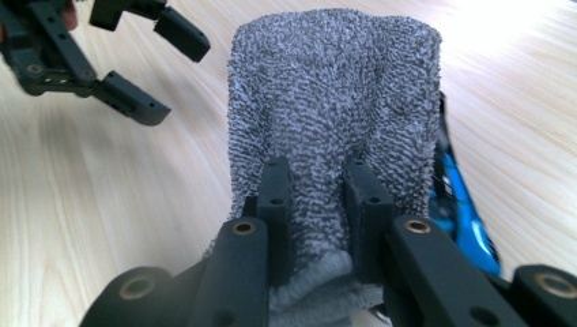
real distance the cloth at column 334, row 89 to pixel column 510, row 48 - 27.8 cm.
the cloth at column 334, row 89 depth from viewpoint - 9.5 cm.
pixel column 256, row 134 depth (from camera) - 10.1 cm.
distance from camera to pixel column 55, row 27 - 16.3 cm.
